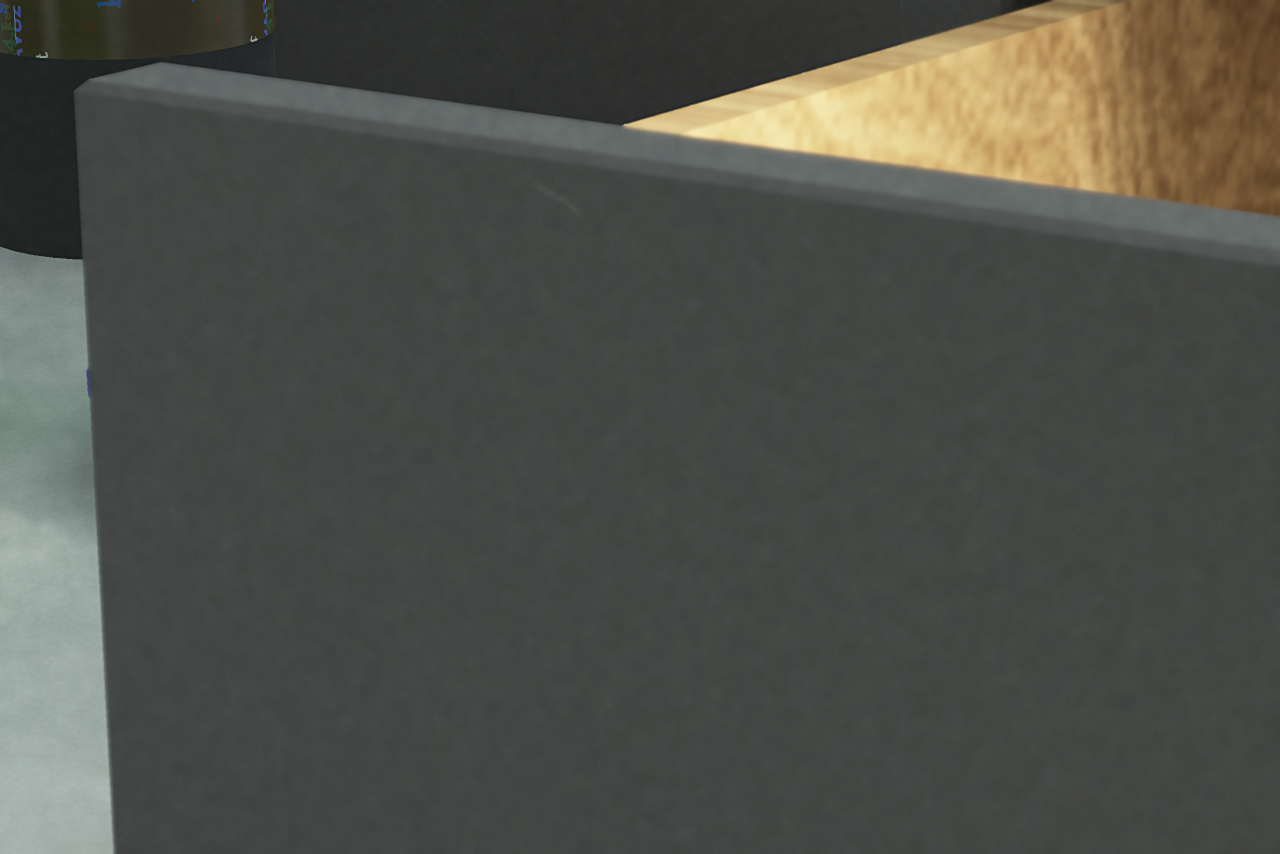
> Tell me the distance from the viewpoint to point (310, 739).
395 millimetres
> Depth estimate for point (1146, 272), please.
329 millimetres
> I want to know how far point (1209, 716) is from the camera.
335 millimetres
